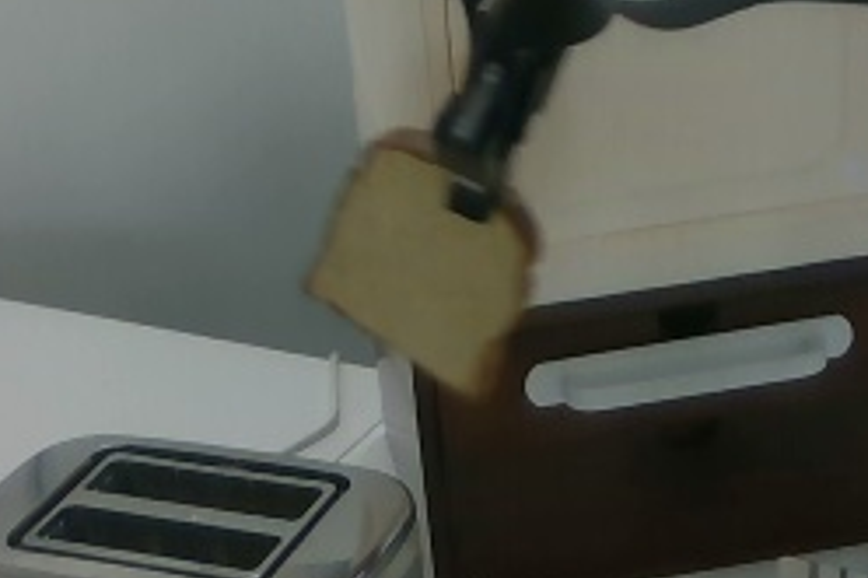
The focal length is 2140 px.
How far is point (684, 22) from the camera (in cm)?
75.9
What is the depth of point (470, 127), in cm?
93.9
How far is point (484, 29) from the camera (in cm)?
92.8
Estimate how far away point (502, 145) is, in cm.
99.2
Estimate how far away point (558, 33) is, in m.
0.921
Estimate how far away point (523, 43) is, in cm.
92.5
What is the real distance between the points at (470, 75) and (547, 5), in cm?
5.2
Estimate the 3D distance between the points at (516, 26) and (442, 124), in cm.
5.4
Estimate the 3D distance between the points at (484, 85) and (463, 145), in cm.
2.7
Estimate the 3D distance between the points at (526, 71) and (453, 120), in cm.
4.5
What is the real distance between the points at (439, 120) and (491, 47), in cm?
3.9
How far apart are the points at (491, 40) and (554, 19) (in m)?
0.031
